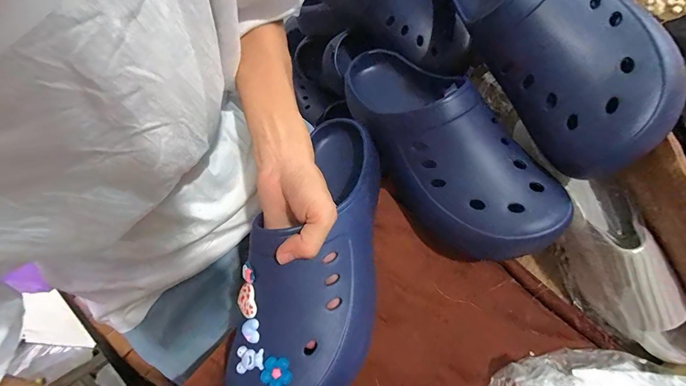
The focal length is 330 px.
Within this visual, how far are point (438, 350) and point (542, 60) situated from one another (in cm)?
28.4

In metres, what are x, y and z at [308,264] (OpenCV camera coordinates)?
(-0.028, 0.059, 0.277)

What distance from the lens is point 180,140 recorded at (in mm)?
284

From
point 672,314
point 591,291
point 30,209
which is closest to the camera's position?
point 30,209

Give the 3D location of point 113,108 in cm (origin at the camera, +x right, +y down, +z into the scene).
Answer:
(-15.5, -5.7, 22.7)

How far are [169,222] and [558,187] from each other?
399 mm

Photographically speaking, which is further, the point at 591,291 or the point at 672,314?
the point at 591,291

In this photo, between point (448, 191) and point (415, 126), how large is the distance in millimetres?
69

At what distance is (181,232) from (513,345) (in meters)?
0.381

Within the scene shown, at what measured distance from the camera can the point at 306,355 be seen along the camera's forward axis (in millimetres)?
272

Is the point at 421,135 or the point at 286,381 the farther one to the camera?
the point at 421,135

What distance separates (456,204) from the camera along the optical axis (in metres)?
0.310

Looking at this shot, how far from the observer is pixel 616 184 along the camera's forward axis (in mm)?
309

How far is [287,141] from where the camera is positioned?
0.290 metres

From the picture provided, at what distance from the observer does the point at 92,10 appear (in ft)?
0.592

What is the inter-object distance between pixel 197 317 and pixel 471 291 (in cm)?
33.6

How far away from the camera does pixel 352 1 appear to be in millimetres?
419

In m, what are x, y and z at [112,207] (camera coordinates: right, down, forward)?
(-0.202, 0.013, 0.293)

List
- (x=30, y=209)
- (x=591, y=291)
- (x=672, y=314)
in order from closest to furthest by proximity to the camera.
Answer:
(x=30, y=209) < (x=672, y=314) < (x=591, y=291)

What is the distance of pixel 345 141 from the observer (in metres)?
0.388

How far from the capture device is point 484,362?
1.104 ft

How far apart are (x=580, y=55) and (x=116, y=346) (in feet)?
2.215

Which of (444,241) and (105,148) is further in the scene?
(444,241)
